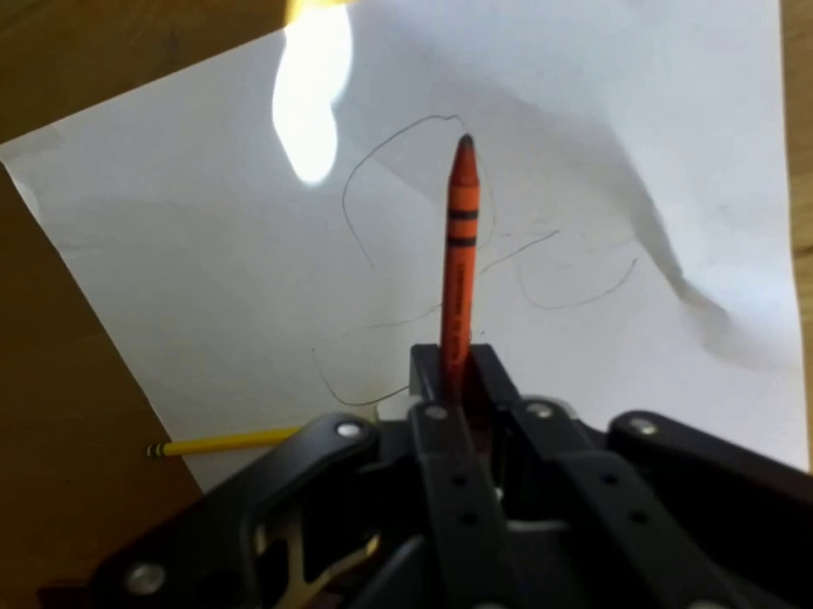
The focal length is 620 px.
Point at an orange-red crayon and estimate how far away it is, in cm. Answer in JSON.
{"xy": [461, 271], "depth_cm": 14.9}
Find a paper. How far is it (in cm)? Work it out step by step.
Location: (180, 255)
Edges: (46, 234), (788, 234)
Size in pixels = 788 - 46 = 742 px
Physical size ≈ 29.0 cm
Depth = focal length · physical size / size in pixels = 620 · 29.0 / 742 = 24.2 cm
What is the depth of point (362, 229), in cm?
23.6
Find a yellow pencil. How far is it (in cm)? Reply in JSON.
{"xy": [231, 441], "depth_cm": 31.3}
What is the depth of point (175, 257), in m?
0.27
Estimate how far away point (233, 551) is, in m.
0.09
